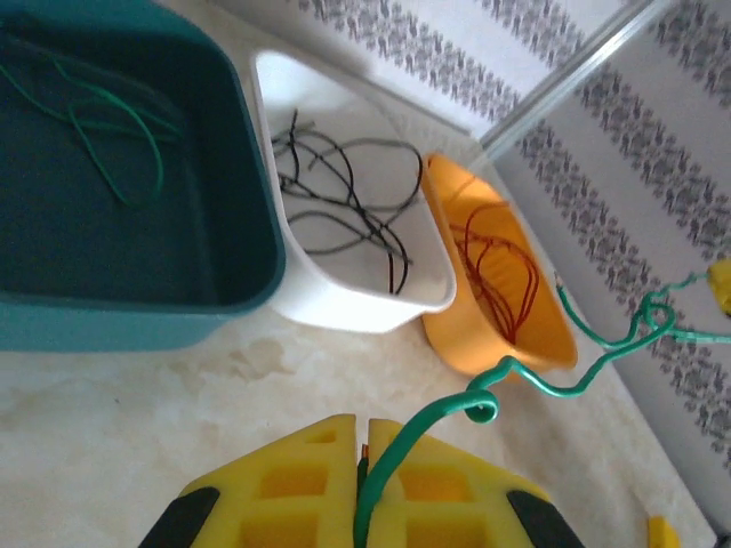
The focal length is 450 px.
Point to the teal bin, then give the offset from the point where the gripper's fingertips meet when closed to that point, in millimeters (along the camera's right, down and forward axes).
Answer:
(246, 230), offset (-68, -63, 178)

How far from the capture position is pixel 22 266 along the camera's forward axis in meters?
0.22

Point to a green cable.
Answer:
[540,384]

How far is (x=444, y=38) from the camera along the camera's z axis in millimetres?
668

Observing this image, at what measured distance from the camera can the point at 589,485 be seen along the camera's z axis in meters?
0.44

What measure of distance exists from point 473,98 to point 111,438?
2.556 ft

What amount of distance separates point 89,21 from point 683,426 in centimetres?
83.7

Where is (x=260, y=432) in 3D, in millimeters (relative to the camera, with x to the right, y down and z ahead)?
(-55, 87, 254)

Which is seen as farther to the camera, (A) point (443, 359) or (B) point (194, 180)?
(A) point (443, 359)

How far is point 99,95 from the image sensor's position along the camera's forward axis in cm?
30.8

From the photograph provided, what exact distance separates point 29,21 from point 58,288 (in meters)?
0.18

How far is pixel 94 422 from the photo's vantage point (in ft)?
0.67

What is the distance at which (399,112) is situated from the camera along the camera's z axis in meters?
0.68

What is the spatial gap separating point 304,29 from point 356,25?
0.07m

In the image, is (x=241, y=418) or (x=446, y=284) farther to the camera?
(x=446, y=284)

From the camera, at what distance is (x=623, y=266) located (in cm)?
72.5

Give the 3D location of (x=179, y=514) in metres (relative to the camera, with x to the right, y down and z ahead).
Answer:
(-0.023, 0.031, 0.058)

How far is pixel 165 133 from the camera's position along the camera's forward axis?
330 mm

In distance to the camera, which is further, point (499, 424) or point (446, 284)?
point (499, 424)
